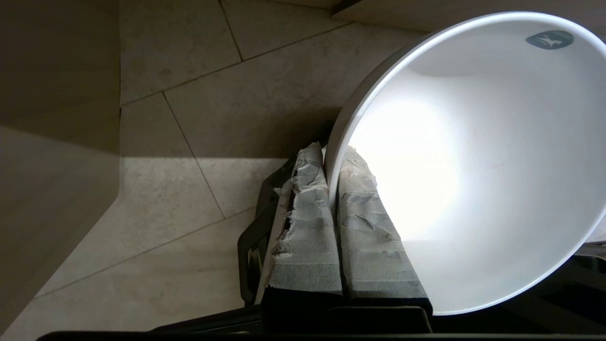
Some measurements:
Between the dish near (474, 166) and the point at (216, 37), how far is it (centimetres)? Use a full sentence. The vector from the point at (216, 37) to the dish near (474, 166) has a length of 64.0 centimetres.
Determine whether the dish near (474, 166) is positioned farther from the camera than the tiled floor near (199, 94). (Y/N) N
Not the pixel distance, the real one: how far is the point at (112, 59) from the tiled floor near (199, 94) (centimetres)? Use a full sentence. The point at (112, 59) and the tiled floor near (199, 94) sit about 17.6 centimetres from each other.
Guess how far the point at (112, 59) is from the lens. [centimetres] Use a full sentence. By my estimate, the point at (112, 59) is 53.7 centimetres from the camera.
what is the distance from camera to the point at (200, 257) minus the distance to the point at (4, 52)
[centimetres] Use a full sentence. Compared with the point at (4, 52), the point at (200, 257) is farther from the lens by 48.8 centimetres.
